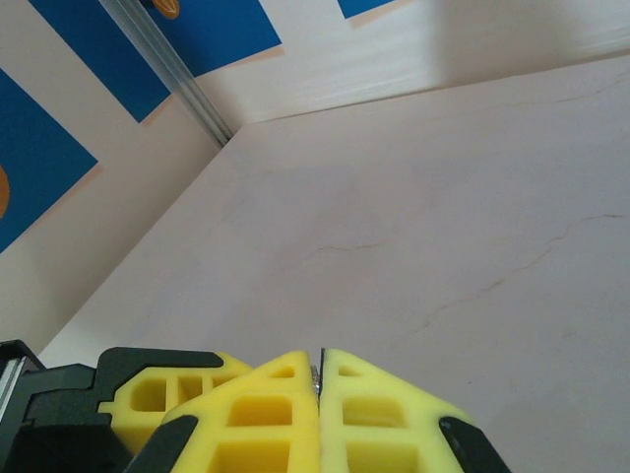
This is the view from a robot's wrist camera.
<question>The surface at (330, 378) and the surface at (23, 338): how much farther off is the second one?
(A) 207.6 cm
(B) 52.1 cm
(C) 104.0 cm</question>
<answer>(B)</answer>
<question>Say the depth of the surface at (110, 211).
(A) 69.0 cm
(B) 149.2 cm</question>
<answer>(A)</answer>
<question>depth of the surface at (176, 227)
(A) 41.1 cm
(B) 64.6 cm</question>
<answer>(B)</answer>
